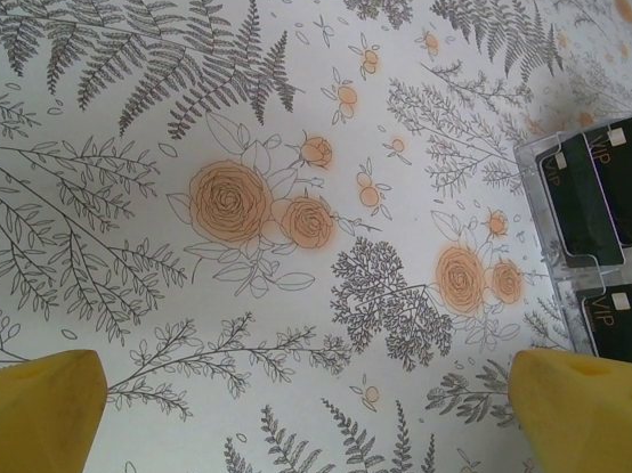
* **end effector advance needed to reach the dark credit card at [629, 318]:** 159 millimeters
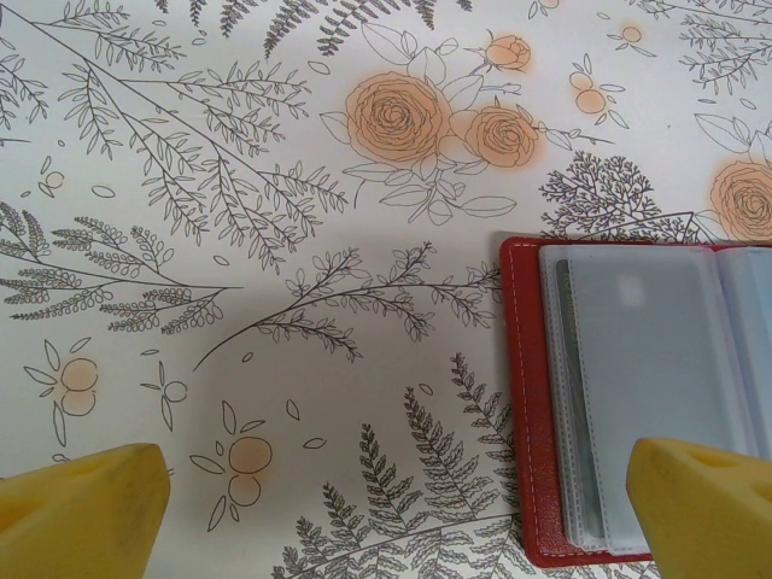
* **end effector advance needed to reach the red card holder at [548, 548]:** 22 millimeters
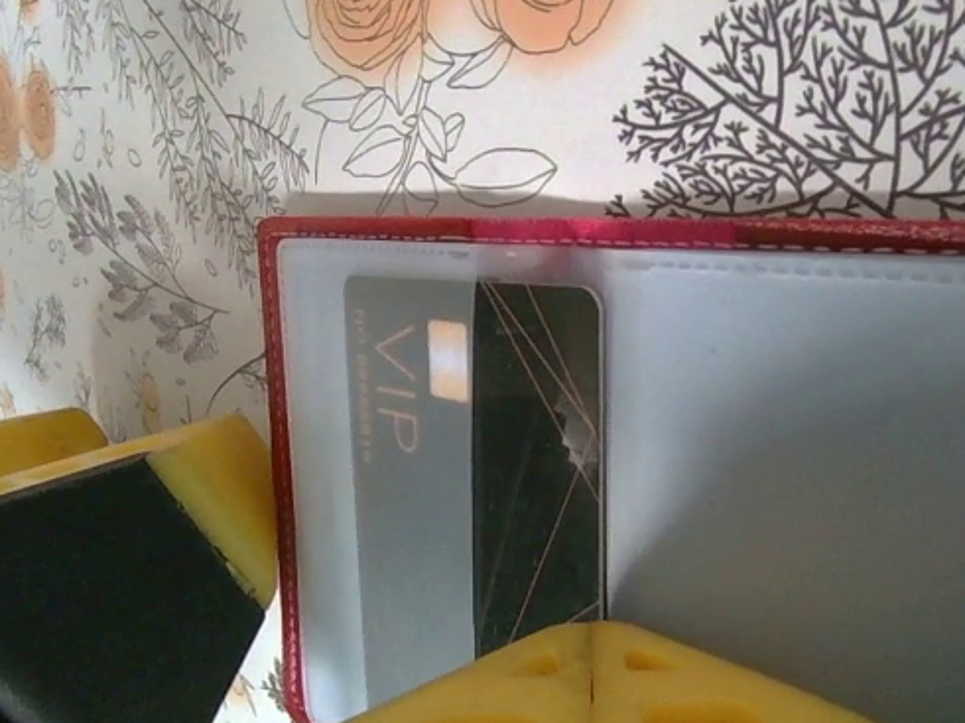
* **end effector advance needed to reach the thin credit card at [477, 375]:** 31 millimeters
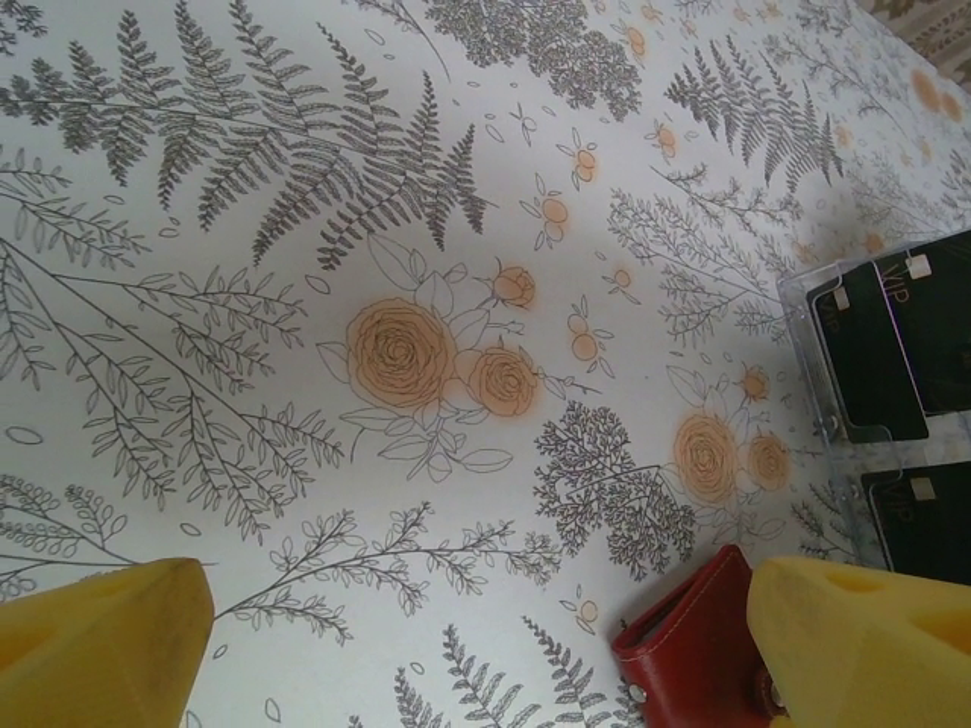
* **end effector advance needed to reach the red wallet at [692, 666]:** 74 millimeters
